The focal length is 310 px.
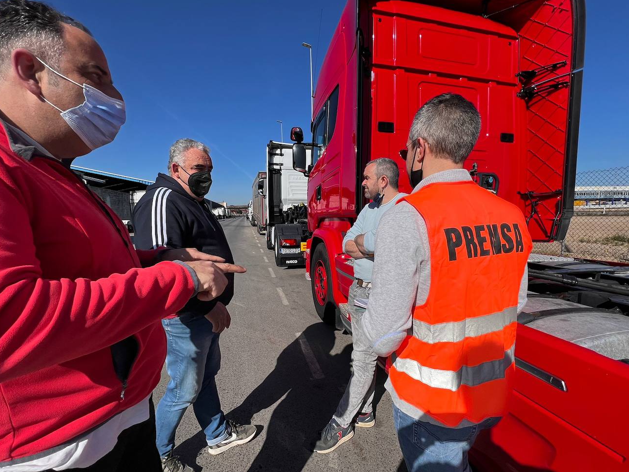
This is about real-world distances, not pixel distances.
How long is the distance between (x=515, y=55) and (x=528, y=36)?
193 millimetres

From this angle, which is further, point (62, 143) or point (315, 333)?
point (315, 333)

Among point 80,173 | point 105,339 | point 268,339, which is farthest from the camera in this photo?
point 268,339

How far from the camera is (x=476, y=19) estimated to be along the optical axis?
3.10 m

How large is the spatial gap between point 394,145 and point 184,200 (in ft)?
6.71

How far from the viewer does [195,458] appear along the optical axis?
2033 mm

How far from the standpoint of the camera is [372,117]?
9.52 feet

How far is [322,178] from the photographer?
4094mm

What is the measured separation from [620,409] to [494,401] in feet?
1.18

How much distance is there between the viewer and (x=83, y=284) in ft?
2.16

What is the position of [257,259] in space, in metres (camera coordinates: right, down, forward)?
(-1.83, 0.77, 9.82)

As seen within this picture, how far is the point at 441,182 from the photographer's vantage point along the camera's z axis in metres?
1.11

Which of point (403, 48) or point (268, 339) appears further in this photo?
point (268, 339)

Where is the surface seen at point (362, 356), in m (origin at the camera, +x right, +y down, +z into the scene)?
(0.32, 0.81, 2.05)

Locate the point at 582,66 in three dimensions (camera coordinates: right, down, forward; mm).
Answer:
(2478, -1569, 2862)

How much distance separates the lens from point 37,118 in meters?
0.80

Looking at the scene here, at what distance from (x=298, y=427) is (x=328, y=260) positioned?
1.74 metres

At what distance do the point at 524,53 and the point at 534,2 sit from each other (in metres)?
0.43

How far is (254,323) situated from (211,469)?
8.34ft

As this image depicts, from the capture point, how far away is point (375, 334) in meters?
1.08

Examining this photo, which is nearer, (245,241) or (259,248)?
(259,248)

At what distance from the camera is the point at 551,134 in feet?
10.2

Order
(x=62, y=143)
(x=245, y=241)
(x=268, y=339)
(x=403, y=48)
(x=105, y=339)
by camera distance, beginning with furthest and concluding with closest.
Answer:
(x=245, y=241) > (x=268, y=339) > (x=403, y=48) > (x=62, y=143) > (x=105, y=339)
